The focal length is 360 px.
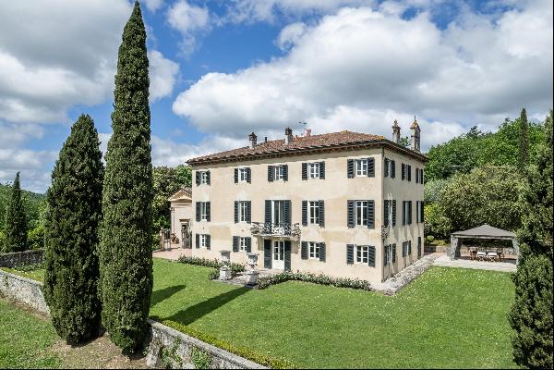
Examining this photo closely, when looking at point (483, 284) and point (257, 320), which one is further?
point (483, 284)

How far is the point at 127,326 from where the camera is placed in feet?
43.2

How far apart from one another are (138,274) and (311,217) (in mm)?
14524

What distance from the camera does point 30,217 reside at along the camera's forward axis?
178 ft

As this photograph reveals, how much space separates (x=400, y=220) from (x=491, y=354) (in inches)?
722

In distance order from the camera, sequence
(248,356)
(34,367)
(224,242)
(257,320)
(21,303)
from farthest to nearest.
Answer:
(224,242) → (21,303) → (257,320) → (34,367) → (248,356)

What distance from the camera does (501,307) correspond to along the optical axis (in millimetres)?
17953

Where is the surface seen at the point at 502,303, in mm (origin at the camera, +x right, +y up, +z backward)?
(11498, -6043, -18531)

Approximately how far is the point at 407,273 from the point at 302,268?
7297 mm

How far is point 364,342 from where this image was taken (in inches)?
502

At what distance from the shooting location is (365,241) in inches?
931

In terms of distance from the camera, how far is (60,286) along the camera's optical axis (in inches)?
583

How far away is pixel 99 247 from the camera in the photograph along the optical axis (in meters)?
14.5

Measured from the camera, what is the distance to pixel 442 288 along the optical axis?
2153 cm

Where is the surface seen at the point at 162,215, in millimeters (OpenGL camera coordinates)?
(-14691, -3835, -46500)

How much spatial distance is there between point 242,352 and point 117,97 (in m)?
10.7

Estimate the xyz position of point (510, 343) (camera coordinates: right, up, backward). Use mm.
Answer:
(8320, -5651, -12984)

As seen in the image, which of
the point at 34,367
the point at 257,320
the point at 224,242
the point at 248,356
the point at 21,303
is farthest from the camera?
the point at 224,242

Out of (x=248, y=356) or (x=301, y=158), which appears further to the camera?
(x=301, y=158)

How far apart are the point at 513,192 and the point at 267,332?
92.2 ft

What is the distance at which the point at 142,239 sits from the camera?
46.4ft

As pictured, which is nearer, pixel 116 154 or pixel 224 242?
pixel 116 154

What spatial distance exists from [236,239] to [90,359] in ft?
55.6
